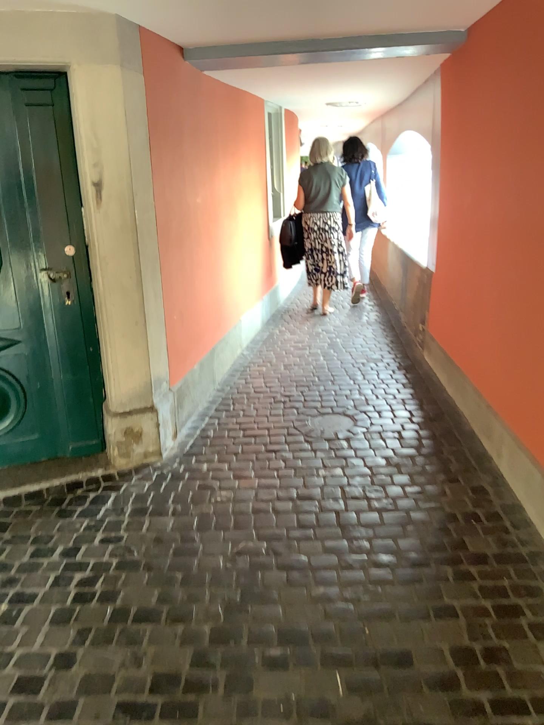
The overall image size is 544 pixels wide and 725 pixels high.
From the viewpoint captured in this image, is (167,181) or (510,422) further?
(167,181)

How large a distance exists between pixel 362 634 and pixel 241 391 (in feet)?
7.36

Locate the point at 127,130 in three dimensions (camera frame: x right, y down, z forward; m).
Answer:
(-0.65, -1.02, 2.75)

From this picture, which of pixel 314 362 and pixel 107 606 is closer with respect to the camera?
pixel 107 606

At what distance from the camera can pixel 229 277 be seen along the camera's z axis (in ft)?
14.5

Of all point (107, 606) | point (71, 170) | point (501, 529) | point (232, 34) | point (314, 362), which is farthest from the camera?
point (314, 362)

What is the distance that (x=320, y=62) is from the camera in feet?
11.4

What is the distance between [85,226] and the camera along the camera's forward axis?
2.69m

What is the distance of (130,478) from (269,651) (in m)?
1.32

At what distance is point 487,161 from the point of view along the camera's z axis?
2.95 m

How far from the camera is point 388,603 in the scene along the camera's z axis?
2.07 metres

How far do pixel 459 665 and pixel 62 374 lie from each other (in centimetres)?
217

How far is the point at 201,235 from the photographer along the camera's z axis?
146 inches

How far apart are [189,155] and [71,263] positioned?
1.03 meters

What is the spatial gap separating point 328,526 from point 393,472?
54cm

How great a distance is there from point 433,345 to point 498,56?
6.34 ft

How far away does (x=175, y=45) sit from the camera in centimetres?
310

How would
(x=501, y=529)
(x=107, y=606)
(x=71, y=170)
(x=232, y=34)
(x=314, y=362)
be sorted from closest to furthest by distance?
(x=107, y=606)
(x=501, y=529)
(x=71, y=170)
(x=232, y=34)
(x=314, y=362)

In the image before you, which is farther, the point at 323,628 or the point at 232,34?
the point at 232,34

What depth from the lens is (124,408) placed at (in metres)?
2.97

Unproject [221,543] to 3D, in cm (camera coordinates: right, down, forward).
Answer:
(-20, 76, 244)

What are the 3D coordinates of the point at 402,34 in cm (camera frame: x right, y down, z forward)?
(67, -163, 309)

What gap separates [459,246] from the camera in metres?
3.56
